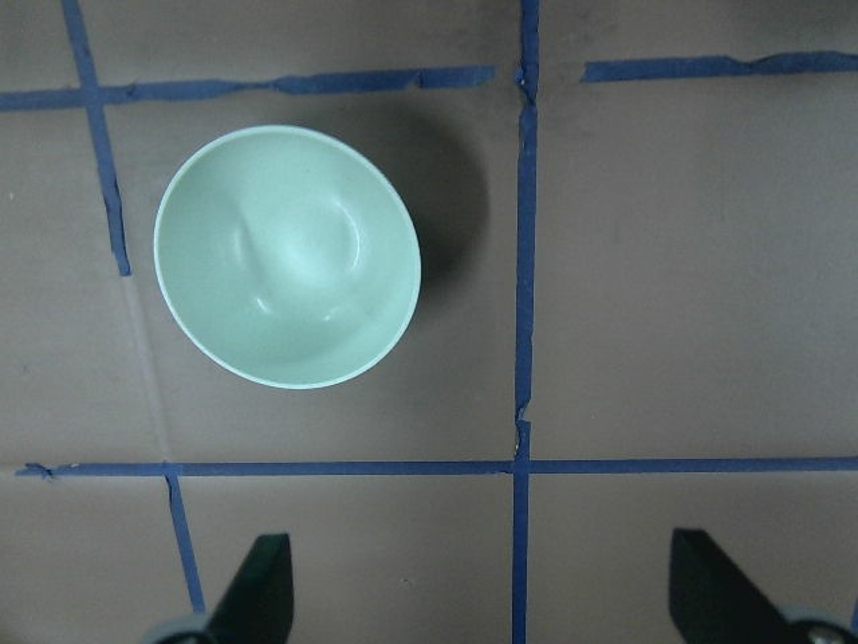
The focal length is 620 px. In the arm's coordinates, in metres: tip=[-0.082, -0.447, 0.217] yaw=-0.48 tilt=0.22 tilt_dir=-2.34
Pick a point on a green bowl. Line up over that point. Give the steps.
Green bowl: at (287, 254)
Going straight down, the gripper lands at: (476, 310)
Offset right in the picture ≈ -0.109 m
Offset up in the picture ≈ 0.036 m
Picture right, in the arm's axes = (cos(yaw), sin(yaw)) = (cos(-0.48), sin(-0.48)) = (0.887, -0.462)
Picture up, in the arm's axes = (-sin(yaw), cos(yaw)) = (0.462, 0.887)
Move = offset right × picture right + offset up × picture up = -0.109 × (0.887, -0.462) + 0.036 × (0.462, 0.887) = (-0.080, 0.082) m
New position = tip + move = (-0.082, -0.447) + (-0.080, 0.082) = (-0.162, -0.365) m
Distance to move = √((-0.080)² + 0.082²) = 0.115 m
Lined up already (within 0.02 m)? 0.115 ≥ 0.02, so no
